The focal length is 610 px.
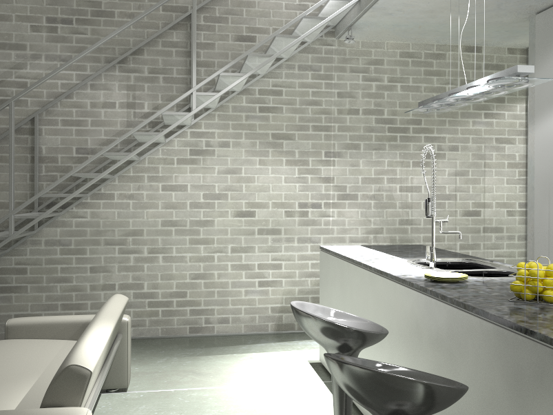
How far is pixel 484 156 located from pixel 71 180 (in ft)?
13.9

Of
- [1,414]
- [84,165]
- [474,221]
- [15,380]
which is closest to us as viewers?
[1,414]

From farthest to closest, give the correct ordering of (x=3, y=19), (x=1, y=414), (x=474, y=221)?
(x=474, y=221) > (x=3, y=19) > (x=1, y=414)

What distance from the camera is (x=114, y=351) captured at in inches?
154

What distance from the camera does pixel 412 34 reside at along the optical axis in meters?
6.03

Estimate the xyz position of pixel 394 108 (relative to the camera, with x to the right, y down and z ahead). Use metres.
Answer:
(1.23, -1.03, 6.33)

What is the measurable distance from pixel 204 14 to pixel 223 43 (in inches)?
13.1

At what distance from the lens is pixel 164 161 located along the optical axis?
5.99m

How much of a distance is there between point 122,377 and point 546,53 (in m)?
4.26

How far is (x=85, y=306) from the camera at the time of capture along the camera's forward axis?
5911 millimetres

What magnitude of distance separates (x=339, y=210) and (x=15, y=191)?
314cm

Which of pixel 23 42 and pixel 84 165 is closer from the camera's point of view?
pixel 84 165

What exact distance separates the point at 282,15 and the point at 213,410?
3901 millimetres

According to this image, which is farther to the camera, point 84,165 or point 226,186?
point 226,186

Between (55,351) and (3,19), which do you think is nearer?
(55,351)

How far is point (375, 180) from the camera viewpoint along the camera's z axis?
632 cm

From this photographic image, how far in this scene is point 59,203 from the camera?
16.3 ft

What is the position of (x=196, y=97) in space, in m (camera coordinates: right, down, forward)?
(-0.69, -0.95, 5.30)

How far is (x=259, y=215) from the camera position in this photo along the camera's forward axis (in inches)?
242

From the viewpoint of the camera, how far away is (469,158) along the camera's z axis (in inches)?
255

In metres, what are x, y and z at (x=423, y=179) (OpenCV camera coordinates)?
(1.55, -0.29, 6.40)

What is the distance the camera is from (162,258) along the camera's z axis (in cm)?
601

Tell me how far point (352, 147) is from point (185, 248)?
1982mm
